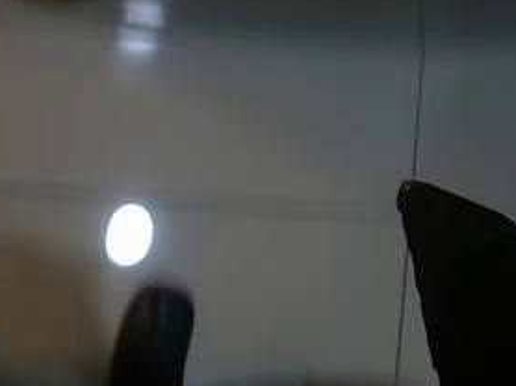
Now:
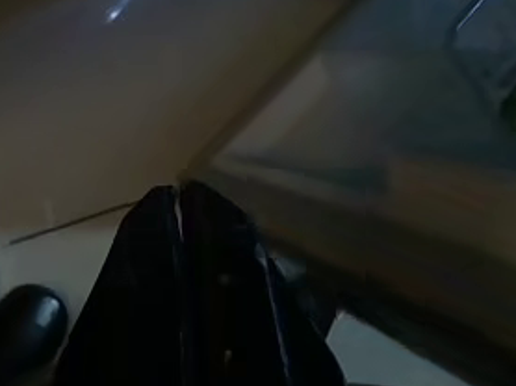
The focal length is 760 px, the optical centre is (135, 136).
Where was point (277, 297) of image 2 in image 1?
on the gripper
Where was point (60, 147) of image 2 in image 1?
[19, 83]
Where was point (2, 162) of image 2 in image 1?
out of view
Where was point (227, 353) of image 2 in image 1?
on the gripper
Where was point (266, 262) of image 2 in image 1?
on the gripper
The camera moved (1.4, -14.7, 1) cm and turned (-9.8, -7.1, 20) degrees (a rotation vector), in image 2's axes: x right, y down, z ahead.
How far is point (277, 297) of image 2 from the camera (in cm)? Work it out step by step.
Match in image 1: it moves with the camera, so can't triangulate
Estimated depth ≈ 8.0 cm
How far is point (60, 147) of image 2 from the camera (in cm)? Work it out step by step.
Match in image 1: (19, 83)
Lens distortion: small
With the camera's turn undone = (19, 83) rotated by (9.8, 7.1, -20) degrees = (77, -19)
Disparity in y = -19 - 147 = -166 px
Pixels from centre = -19 - 136 = -155 px
Depth = (focal length * move down - pixels from centre * move ahead) / disparity = (760 * (-14.7) - (-155) * 1) / (-166) = (-11172 - (-155)) / (-166) = -11017 / (-166) = 66.4 cm
